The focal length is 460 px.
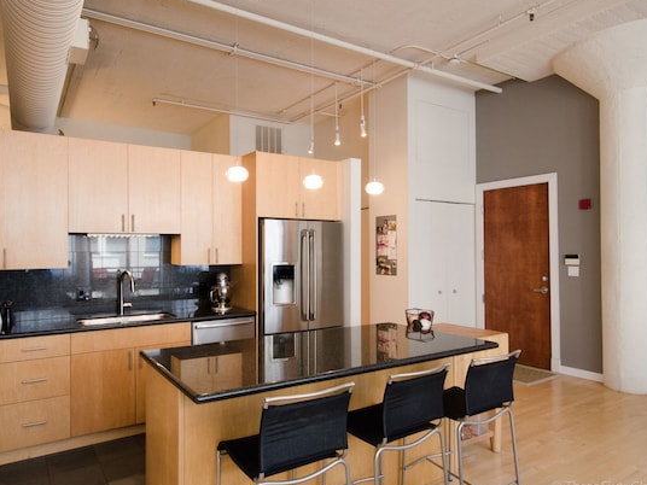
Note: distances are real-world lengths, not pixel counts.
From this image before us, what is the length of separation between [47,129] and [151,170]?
4.34 feet

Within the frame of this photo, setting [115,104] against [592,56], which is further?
[115,104]

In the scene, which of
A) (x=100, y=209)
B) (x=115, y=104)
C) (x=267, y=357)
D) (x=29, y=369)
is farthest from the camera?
(x=115, y=104)

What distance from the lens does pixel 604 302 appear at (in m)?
4.79

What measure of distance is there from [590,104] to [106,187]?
4.90m

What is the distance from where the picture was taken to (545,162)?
17.9 feet

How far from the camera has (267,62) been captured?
4810 millimetres

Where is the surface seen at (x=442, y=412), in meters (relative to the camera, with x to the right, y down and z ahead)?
(0.60, 0.86, 2.35)

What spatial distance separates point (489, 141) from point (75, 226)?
4.85 metres

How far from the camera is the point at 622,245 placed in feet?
15.1

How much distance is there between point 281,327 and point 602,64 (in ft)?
12.8

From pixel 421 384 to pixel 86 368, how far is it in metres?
2.49

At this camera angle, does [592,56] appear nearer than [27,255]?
No

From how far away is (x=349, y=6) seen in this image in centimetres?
382

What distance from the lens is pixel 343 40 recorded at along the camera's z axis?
14.7 ft

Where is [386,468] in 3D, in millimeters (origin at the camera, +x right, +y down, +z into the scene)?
(360, 1292, 2644)

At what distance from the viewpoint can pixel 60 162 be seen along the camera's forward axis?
3.54m

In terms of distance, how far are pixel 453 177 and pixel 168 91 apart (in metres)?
3.65

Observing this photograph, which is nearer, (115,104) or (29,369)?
(29,369)

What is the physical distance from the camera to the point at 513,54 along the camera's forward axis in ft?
15.4

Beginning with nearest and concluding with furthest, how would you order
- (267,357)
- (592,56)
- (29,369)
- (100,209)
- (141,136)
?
(267,357), (29,369), (100,209), (592,56), (141,136)

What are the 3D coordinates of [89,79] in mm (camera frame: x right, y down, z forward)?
(-2586, -1809, 5052)

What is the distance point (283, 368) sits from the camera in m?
2.13
